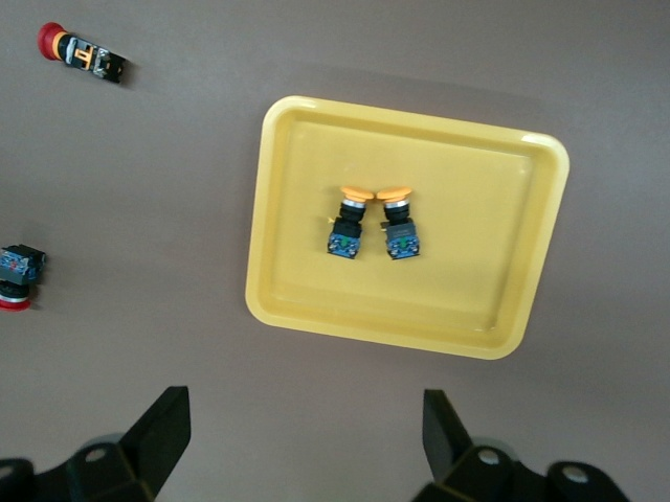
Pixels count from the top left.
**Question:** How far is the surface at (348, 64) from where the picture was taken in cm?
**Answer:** about 44.5 centimetres

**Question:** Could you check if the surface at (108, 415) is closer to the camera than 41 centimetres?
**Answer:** no

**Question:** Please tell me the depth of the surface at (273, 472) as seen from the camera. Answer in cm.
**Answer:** about 58.0 centimetres

